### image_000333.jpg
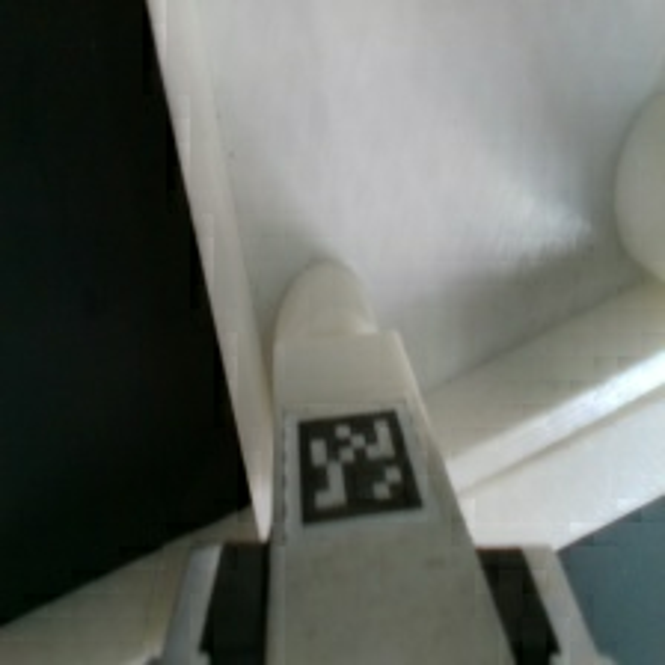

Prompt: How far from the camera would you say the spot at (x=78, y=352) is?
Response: About 14cm.

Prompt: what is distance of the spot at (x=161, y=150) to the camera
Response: About 13cm.

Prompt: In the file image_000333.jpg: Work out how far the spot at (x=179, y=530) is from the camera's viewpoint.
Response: About 16cm.

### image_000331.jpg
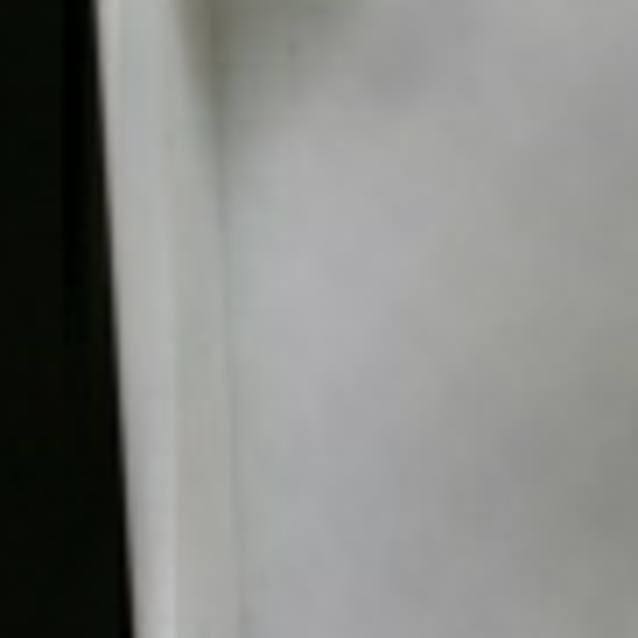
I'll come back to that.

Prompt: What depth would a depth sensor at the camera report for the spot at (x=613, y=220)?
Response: About 15cm.

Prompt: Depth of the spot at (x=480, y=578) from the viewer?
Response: About 16cm.

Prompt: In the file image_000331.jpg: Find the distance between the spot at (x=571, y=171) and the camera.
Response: About 15cm.

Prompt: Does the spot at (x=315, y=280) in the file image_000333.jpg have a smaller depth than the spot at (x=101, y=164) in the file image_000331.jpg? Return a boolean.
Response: True

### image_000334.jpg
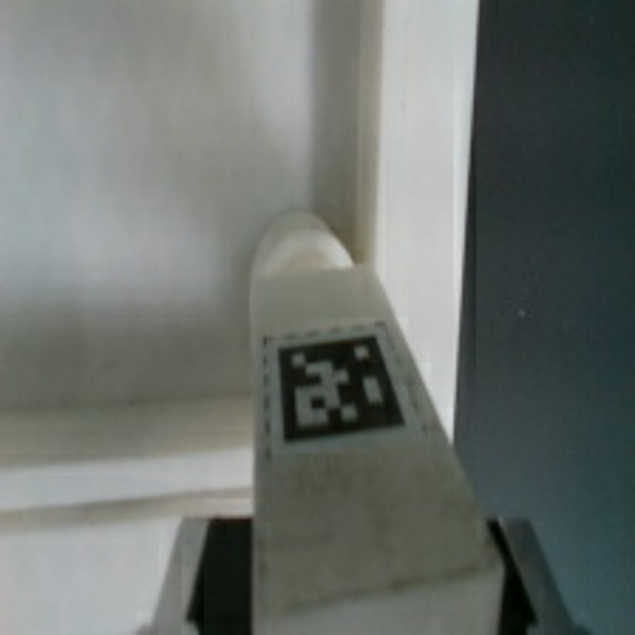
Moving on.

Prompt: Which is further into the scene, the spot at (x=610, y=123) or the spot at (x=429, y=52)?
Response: The spot at (x=610, y=123).

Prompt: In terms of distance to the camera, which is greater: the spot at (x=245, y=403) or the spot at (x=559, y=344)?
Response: The spot at (x=559, y=344).

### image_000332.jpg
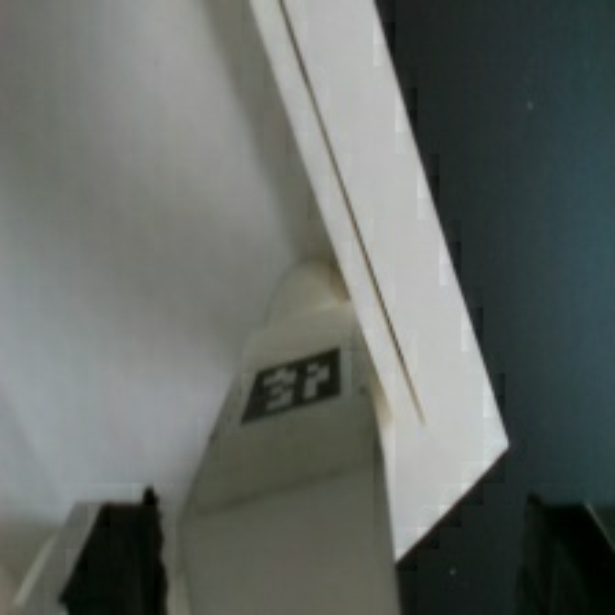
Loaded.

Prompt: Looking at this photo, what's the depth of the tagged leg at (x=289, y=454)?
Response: About 9cm.

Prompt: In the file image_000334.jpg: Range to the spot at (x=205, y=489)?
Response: About 13cm.

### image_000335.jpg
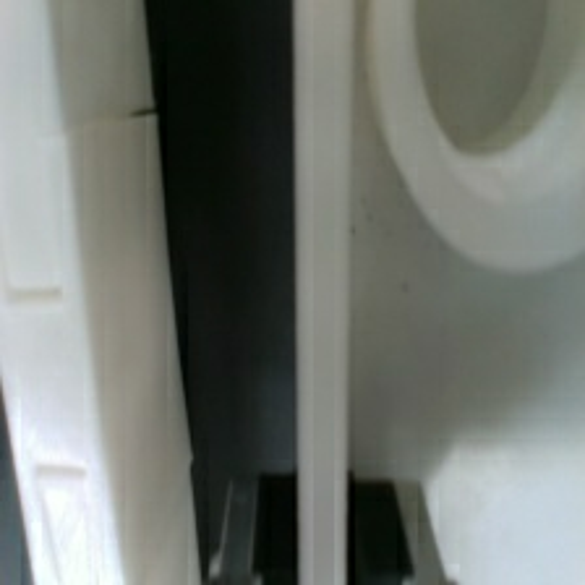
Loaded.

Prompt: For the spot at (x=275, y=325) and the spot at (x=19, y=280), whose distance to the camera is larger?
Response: The spot at (x=275, y=325).

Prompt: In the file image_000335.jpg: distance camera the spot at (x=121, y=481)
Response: About 8cm.

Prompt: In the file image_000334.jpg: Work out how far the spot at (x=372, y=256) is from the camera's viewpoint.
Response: About 13cm.

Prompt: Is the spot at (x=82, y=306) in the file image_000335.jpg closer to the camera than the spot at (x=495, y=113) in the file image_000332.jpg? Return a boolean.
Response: True

